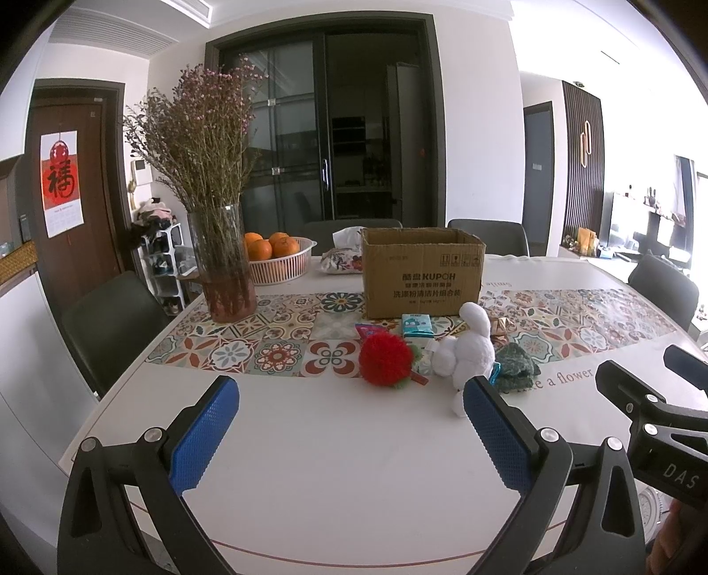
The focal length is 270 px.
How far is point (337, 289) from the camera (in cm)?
67.7
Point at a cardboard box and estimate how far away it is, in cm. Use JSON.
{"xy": [416, 270], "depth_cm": 48.4}
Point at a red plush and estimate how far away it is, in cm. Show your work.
Pixel: (384, 356)
Edges: (359, 353), (411, 365)
Size in the image = √((411 − 359)² + (365 − 353)²) = 53 px
Physical size ≈ 7.5 cm
Distance = focal length × physical size ÷ size in the image = 270 × 7.5 ÷ 53 = 38.2 cm
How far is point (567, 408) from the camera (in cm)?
28.1
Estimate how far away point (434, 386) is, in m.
0.368
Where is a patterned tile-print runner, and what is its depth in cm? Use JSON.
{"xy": [303, 336], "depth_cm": 50.3}
